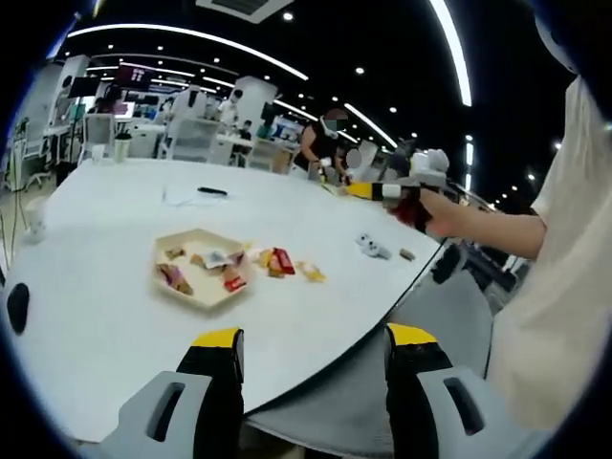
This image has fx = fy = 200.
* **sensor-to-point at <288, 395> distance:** 209 mm
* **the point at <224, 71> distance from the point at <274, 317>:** 6479 mm
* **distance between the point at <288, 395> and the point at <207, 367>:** 215 mm
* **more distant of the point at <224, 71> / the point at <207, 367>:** the point at <224, 71>
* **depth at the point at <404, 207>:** 345 mm
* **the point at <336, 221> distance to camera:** 952 mm
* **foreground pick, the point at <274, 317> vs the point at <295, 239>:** the point at <274, 317>
